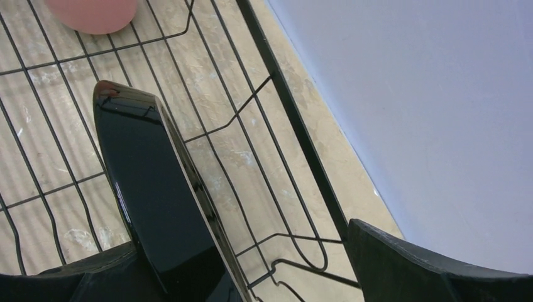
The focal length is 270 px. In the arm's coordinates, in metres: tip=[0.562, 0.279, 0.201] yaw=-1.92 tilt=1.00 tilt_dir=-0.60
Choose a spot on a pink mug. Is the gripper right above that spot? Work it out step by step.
Pink mug: pixel (95, 17)
Going straight down, the gripper lands at: (210, 218)
Error right in the image ≈ -0.125 m
Error up in the image ≈ 0.186 m
Image right, in the arm's axes = (cos(yaw), sin(yaw)) = (cos(-1.92), sin(-1.92)) = (-0.342, -0.940)
Image up, in the arm's axes = (-sin(yaw), cos(yaw)) = (0.940, -0.342)
Move = error right * image right + error up * image up = -0.125 * (-0.342, -0.940) + 0.186 * (0.940, -0.342) = (0.218, 0.054) m
Target = tip + move = (0.562, 0.279) + (0.218, 0.054) = (0.780, 0.333) m
Distance to move = sqrt(0.218^2 + 0.054^2) = 0.225 m
Lined up (within 0.02 m)? 0.225 >= 0.02, so no
